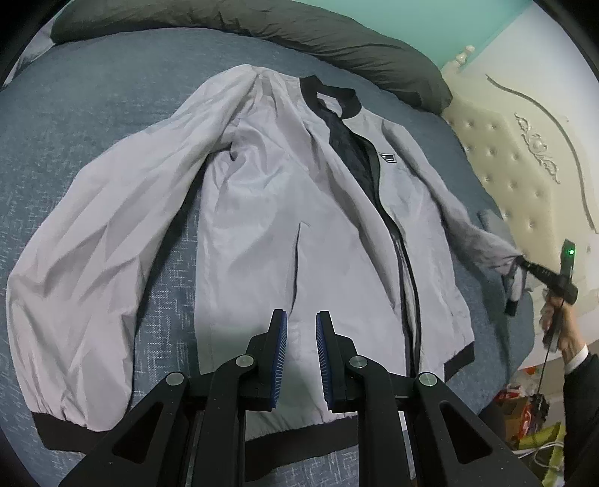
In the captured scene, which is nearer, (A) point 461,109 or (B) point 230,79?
(B) point 230,79

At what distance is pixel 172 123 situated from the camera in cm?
19.0

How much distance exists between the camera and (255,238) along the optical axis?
202mm

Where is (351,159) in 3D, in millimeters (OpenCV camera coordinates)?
(86, -156, 349)

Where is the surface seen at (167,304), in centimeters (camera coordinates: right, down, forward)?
(-11.4, 4.3, 17.4)

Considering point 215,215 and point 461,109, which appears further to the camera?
point 461,109

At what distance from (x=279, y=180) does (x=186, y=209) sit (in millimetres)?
101

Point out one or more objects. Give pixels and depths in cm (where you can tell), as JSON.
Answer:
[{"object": "long dark grey pillow", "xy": [299, 33]}, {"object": "light grey zip jacket", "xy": [261, 209], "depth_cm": 21.2}, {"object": "cream tufted headboard", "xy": [516, 168]}, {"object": "blue-grey bedspread", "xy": [93, 112]}]

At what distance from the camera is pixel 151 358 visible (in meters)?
0.149

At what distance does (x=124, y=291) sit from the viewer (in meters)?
0.135

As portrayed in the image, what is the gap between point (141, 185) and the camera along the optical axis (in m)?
0.148

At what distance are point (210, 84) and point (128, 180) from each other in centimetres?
23.5

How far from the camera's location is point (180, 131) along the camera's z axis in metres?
0.185

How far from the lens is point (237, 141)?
0.244 m

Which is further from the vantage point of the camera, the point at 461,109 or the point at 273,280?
the point at 461,109

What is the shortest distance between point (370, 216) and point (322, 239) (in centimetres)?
6.5

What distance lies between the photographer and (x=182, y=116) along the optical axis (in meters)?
0.200

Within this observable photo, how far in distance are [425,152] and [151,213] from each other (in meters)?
0.752
